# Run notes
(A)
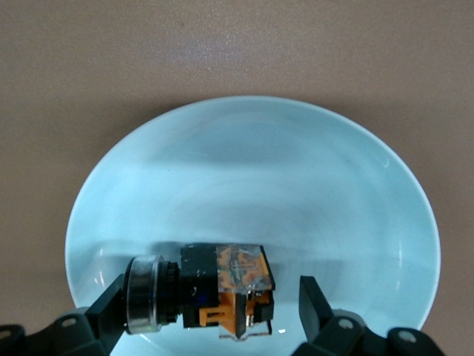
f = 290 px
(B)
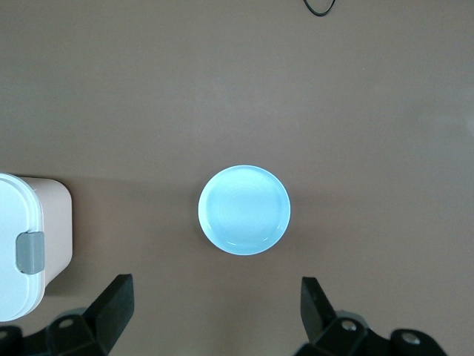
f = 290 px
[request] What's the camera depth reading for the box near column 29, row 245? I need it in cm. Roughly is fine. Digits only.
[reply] 44
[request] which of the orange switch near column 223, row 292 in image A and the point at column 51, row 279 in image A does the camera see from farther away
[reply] point at column 51, row 279 in image A
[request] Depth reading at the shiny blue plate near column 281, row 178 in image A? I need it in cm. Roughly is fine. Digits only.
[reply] 14
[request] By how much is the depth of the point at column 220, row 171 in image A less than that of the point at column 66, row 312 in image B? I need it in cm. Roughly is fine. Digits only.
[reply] 47
